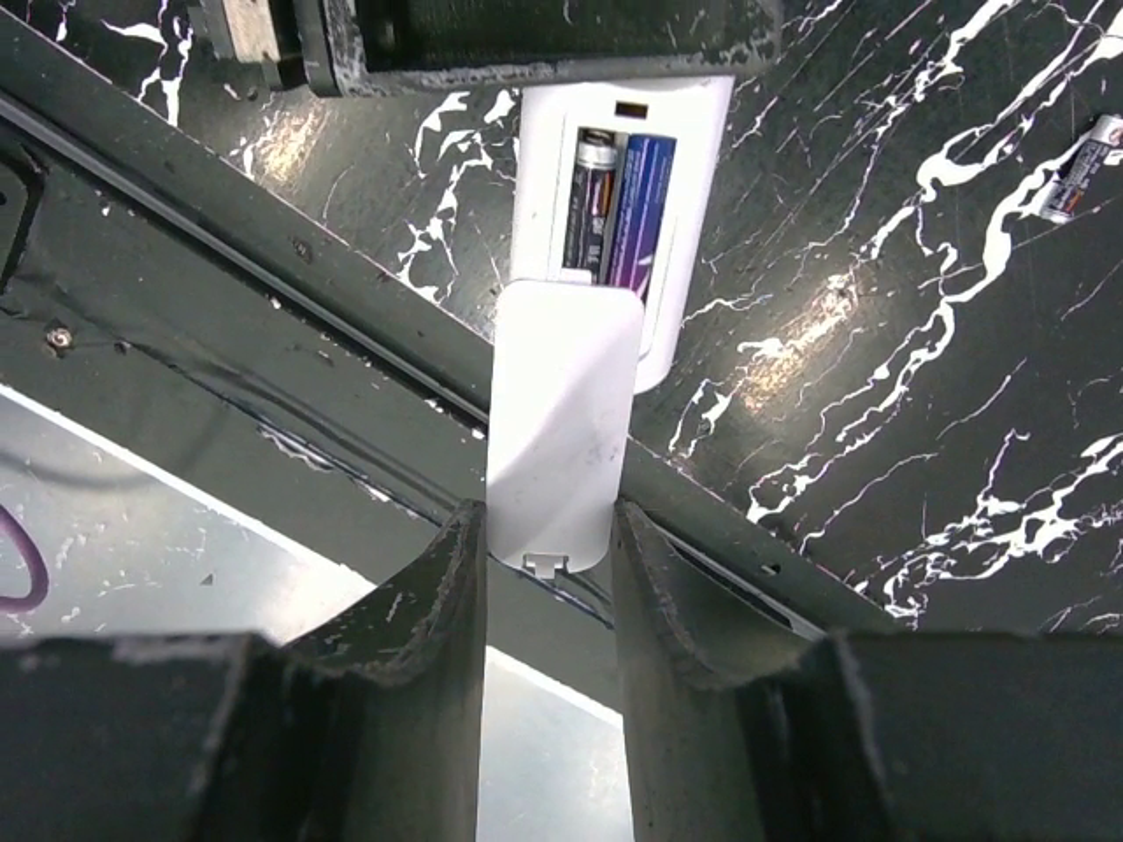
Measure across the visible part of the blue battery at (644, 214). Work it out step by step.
True span ≈ 1.0 cm
Endpoints: (617, 210), (662, 218)
Span in the image = √((662 − 617)² + (218 − 210)²) = 46 px
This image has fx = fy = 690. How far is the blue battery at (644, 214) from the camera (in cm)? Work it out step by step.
Distance = focal length × true span / span in the image = 690 × 1.0 / 46 = 15.0 cm
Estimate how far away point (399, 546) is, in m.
0.38
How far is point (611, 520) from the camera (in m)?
0.15
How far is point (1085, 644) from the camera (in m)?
0.04
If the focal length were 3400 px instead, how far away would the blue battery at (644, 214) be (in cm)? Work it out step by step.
Distance = focal length × true span / span in the image = 3400 × 1.0 / 46 = 73.9 cm
